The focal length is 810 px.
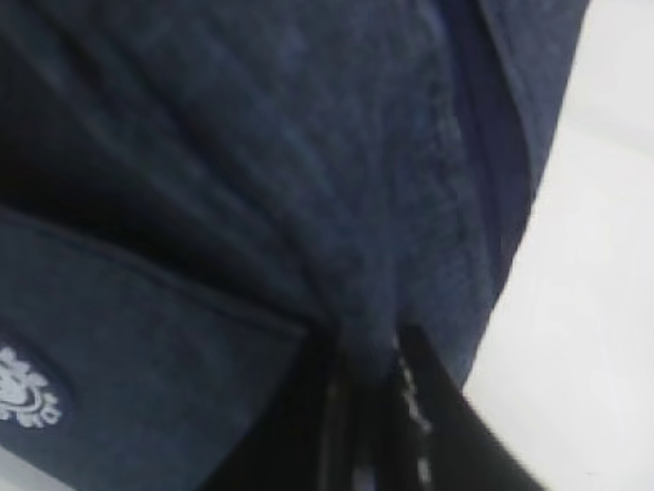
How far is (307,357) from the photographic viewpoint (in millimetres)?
108

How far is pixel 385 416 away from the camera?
9.8 centimetres

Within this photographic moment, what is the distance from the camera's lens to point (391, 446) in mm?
93

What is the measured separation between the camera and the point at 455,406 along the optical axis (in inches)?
3.70

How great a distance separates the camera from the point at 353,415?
0.323ft

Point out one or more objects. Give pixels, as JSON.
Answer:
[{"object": "lunch bag", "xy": [235, 49]}]

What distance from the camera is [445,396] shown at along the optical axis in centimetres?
9.6

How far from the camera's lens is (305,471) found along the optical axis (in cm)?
8.2
